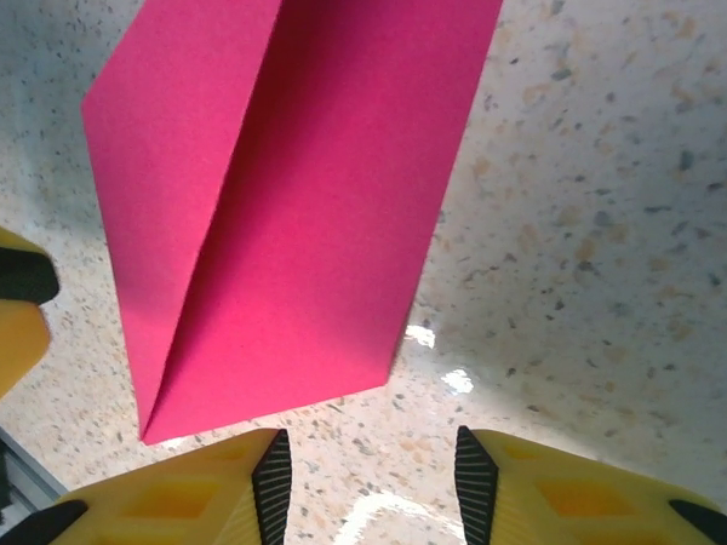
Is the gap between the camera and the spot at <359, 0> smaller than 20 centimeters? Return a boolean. true
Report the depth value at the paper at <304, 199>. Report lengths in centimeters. 12.0 centimeters
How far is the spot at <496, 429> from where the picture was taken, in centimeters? 10.9 centimeters
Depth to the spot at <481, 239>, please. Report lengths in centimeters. 10.2 centimeters
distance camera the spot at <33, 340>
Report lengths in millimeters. 123 millimeters
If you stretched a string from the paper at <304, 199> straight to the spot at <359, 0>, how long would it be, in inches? 1.8 inches
